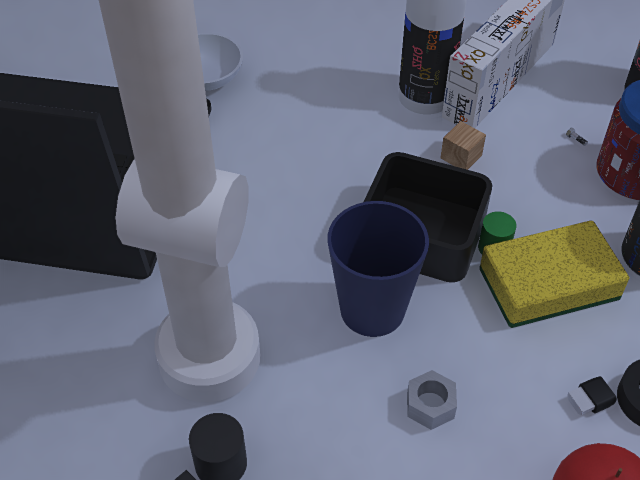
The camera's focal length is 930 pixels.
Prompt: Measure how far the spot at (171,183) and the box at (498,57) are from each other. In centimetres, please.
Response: 46.0 centimeters

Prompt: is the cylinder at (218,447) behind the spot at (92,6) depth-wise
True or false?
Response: false

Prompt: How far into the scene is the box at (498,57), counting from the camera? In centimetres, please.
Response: 93.0 centimeters

